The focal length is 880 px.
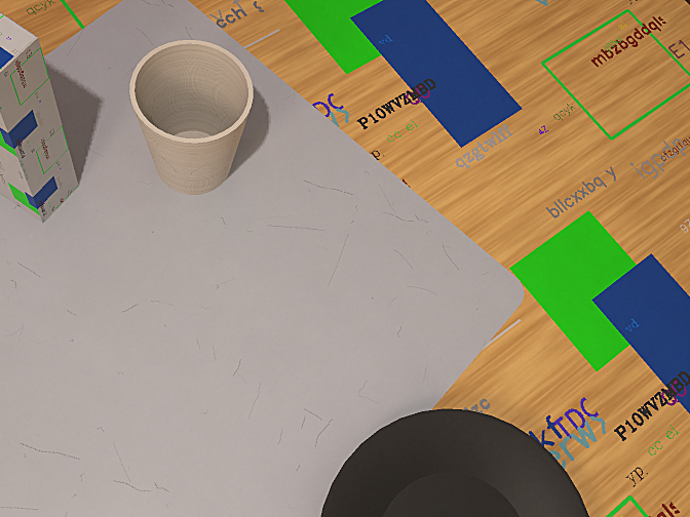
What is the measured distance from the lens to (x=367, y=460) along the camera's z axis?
55.2cm

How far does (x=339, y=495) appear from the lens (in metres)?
0.54

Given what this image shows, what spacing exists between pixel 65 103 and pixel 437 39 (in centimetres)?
29.4

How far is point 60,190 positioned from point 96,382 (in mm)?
132

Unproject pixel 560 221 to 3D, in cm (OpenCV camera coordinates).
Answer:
(16.3, -2.8, 66.0)

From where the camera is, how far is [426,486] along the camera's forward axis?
0.56 metres

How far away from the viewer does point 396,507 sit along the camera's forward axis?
1.822 feet

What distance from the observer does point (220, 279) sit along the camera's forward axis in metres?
0.60

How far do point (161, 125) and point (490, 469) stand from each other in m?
0.32

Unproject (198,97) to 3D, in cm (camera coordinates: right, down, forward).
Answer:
(-10.1, -11.1, 60.7)

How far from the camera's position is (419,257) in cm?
63.0

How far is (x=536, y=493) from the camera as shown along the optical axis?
56.5 centimetres

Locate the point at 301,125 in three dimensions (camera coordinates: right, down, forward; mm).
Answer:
(-33, -100, 658)

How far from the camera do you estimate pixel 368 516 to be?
1.792 ft

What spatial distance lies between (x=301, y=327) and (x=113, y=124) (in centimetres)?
20.2

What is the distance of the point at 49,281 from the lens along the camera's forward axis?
58.3 centimetres
